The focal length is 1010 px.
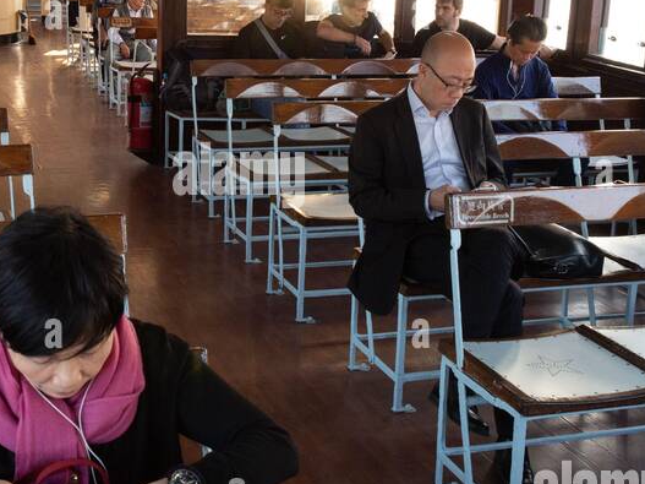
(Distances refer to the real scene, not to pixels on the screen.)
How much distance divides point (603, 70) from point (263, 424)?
7136 millimetres

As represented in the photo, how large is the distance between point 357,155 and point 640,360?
1.34m

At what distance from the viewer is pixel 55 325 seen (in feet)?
4.83

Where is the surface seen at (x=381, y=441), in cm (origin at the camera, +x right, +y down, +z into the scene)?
(22, 76, 391)

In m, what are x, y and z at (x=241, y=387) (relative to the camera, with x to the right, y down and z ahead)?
(-0.34, 0.61, 4.27)

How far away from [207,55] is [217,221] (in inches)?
88.8

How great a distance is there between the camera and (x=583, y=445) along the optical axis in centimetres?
403

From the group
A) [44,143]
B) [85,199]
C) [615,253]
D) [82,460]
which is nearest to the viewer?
[82,460]

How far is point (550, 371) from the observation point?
10.4ft

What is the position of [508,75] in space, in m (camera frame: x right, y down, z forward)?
(1.15, -1.04, 6.45)

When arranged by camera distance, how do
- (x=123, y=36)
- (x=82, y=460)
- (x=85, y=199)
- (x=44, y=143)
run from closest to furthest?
(x=82, y=460) → (x=85, y=199) → (x=44, y=143) → (x=123, y=36)

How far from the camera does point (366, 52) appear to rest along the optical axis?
8.33 metres

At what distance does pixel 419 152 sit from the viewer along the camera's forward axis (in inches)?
157

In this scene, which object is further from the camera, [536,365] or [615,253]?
[615,253]

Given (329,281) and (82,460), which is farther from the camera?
(329,281)

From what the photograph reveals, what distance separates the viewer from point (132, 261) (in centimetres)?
595

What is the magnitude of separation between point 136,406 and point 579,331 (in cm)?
215

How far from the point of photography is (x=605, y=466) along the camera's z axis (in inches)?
151

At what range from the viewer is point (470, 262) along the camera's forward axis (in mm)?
3750

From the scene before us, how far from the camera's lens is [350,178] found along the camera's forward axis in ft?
13.3

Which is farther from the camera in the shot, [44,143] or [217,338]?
[44,143]

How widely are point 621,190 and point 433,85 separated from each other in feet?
2.61

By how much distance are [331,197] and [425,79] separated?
120 cm
